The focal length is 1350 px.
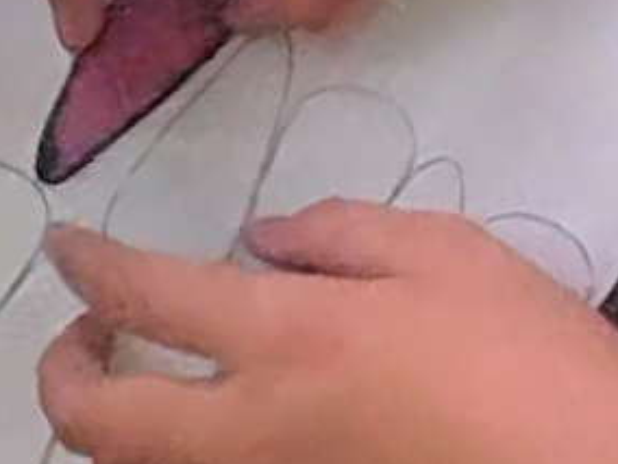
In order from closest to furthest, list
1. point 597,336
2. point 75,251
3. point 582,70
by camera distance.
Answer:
point 597,336 → point 75,251 → point 582,70

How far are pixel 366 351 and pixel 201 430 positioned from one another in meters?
0.038

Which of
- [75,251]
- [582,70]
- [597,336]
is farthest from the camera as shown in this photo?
[582,70]

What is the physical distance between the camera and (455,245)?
28.2cm

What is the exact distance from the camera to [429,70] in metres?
0.339

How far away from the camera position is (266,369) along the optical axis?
281 millimetres

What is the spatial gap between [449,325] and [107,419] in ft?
0.246

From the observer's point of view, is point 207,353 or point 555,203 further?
point 555,203

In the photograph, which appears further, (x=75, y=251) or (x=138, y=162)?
(x=138, y=162)

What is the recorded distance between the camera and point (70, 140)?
0.343 metres

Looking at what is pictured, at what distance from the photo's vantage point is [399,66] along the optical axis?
13.40 inches

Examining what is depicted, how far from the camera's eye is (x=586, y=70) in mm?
339

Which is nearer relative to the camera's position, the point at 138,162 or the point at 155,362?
the point at 155,362

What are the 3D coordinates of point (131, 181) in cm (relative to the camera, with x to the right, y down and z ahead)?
(-4.4, -1.2, 33.8)

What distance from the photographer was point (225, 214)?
33.3cm

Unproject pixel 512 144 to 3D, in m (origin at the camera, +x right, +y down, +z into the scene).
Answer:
(0.051, -0.022, 0.333)

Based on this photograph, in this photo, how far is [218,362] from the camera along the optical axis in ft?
0.933

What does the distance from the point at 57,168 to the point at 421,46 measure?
9.6cm

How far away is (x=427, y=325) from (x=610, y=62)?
0.103 m

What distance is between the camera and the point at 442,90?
13.32 inches

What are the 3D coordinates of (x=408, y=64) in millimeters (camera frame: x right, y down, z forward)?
(25, -42, 340)
